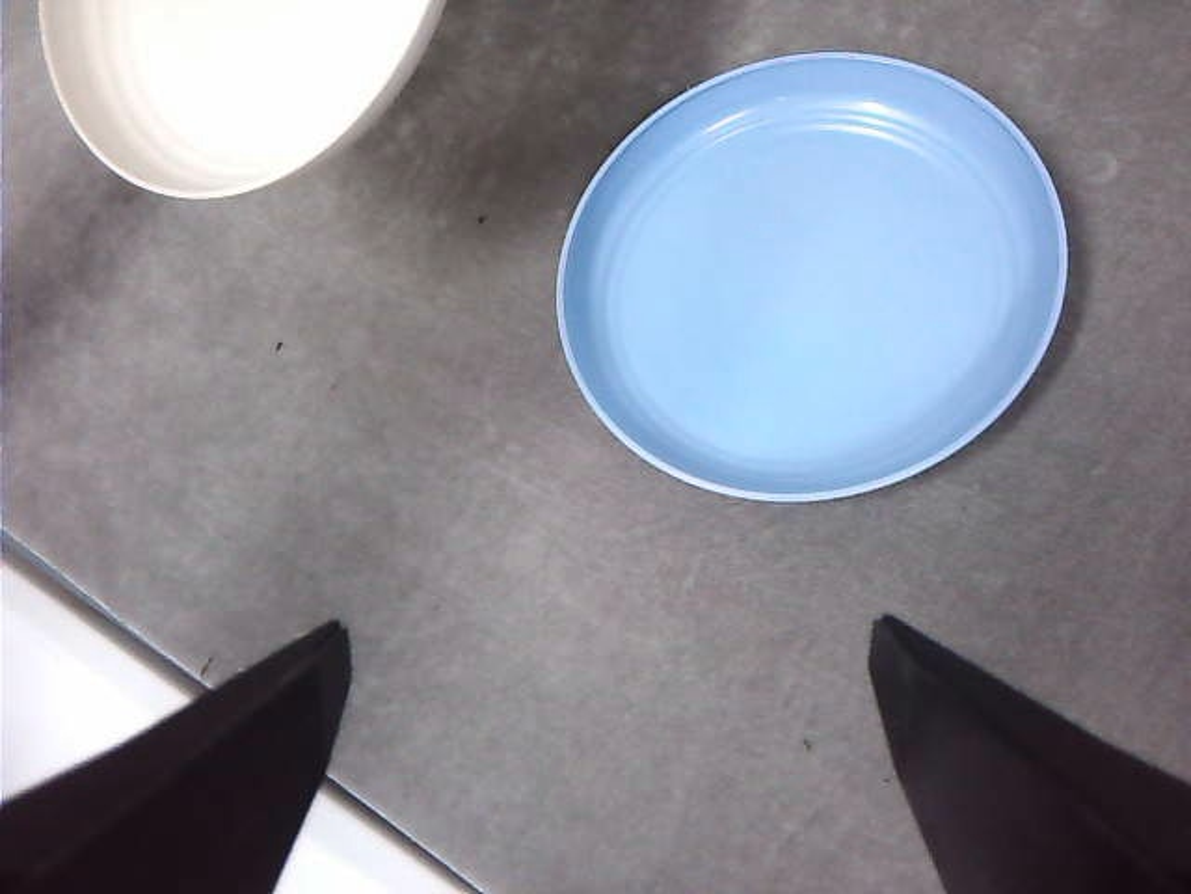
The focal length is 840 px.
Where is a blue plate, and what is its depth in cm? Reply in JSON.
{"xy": [814, 270], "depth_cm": 35.8}
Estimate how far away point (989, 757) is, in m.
0.090
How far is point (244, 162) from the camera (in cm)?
34.1
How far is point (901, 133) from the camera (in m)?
0.362
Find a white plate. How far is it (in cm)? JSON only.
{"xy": [226, 84], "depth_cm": 36.1}
